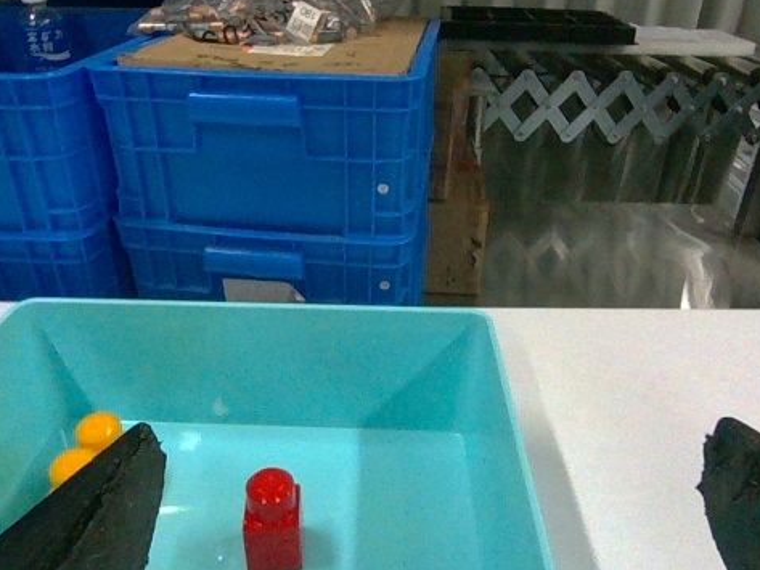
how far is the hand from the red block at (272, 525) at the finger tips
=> Roughly 27.4 centimeters.
